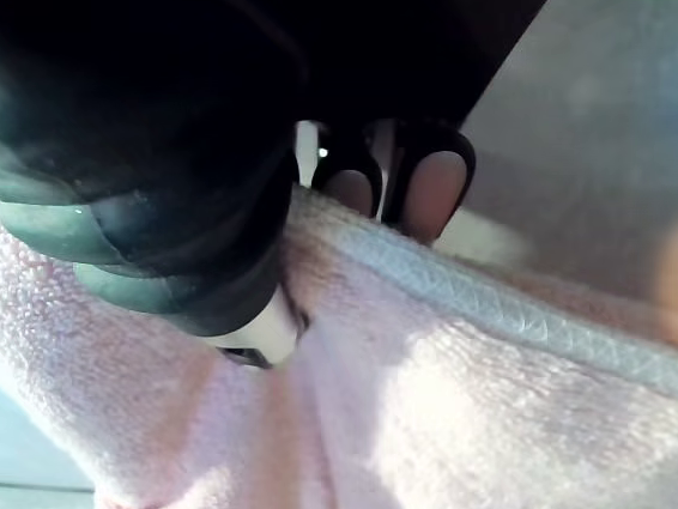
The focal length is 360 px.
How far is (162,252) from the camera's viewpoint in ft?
0.226

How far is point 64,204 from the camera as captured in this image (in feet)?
0.204

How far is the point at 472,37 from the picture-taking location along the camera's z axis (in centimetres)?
9.5

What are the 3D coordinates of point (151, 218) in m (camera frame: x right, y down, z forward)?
(-0.035, -0.007, 0.066)

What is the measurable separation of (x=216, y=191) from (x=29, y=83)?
32 millimetres

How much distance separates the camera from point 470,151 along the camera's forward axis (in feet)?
0.367

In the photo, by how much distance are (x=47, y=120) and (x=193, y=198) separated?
0.025 metres

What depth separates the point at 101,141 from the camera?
45 mm

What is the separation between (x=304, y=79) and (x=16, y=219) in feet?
0.214

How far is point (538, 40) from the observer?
0.410 feet

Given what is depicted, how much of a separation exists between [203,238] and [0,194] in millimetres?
37

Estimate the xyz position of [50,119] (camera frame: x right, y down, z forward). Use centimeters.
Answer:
(-4.2, -2.0, 5.0)

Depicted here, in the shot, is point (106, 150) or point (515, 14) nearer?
point (106, 150)

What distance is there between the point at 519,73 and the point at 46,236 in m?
0.144

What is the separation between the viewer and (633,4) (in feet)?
0.391

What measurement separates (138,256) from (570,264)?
0.140m

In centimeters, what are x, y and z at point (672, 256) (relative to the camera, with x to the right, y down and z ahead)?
(12.1, 0.1, 13.9)

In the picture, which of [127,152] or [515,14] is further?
[515,14]

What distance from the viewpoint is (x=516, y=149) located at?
5.20 inches

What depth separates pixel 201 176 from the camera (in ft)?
0.224

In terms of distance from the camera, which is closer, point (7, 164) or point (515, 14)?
point (7, 164)
